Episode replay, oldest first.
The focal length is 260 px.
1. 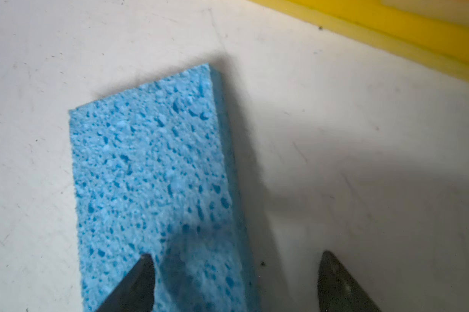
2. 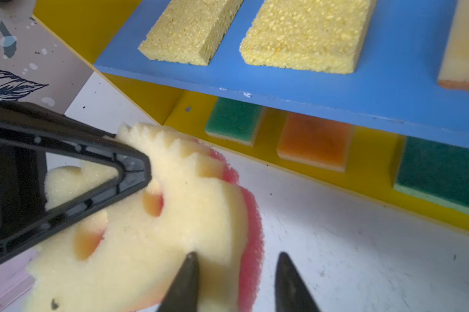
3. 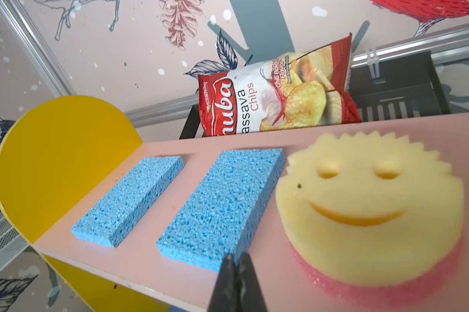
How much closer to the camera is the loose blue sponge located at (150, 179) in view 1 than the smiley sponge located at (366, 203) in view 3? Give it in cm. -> 3.6 centimetres
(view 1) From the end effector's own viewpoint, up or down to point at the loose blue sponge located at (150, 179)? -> up
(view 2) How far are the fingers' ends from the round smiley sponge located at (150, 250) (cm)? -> around 3.4 centimetres
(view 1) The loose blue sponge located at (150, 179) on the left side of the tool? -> yes
